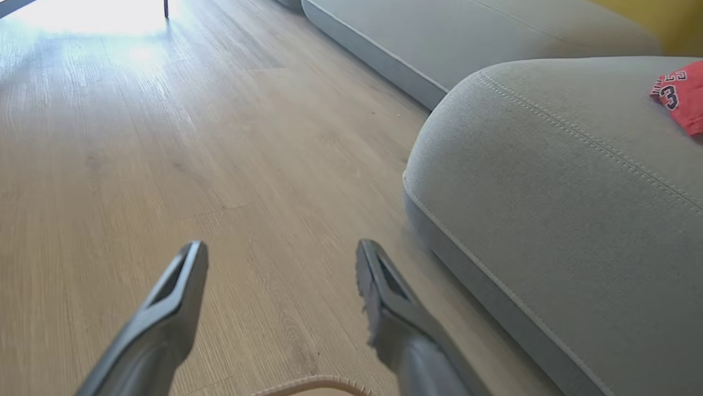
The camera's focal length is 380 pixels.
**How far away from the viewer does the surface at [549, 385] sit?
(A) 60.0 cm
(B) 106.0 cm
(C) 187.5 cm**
(A)

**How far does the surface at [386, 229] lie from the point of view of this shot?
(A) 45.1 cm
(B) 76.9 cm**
(B)

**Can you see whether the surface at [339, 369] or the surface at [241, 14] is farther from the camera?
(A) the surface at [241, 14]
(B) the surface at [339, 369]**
(A)

